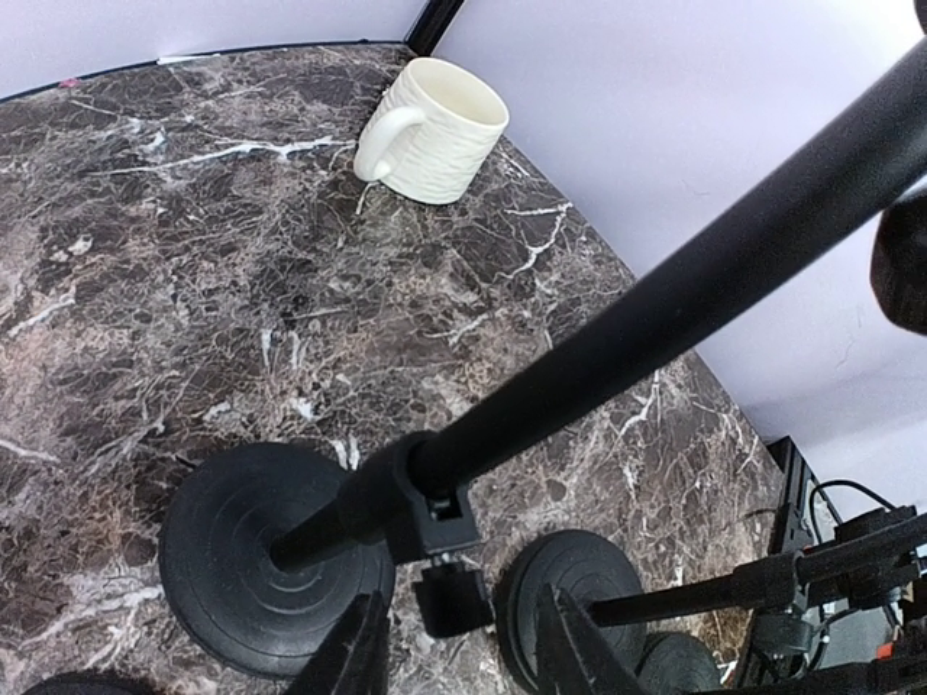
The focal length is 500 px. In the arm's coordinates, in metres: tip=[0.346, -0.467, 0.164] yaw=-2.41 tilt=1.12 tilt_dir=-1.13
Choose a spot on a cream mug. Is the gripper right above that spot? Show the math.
Cream mug: pixel (439, 122)
Where the gripper would land: (463, 612)
Error right in the picture ≈ 0.024 m (as if seen from straight overhead; perspective puts the point's pixel left of the landing spot)
Error up in the picture ≈ 0.311 m
Picture right, in the arm's axes = (cos(yaw), sin(yaw)) = (cos(-2.41), sin(-2.41)) = (-0.744, -0.668)
Picture up, in the arm's axes = (-sin(yaw), cos(yaw)) = (0.668, -0.744)
Move = error right × picture right + error up × picture up = 0.024 × (-0.744, -0.668) + 0.311 × (0.668, -0.744) = (0.190, -0.247) m
New position = tip + move = (0.346, -0.467) + (0.190, -0.247) = (0.536, -0.714) m
Length of the move = √(0.190² + (-0.247)²) = 0.312 m
Lined up (within 0.02 m)? 0.312 ≥ 0.02, so no
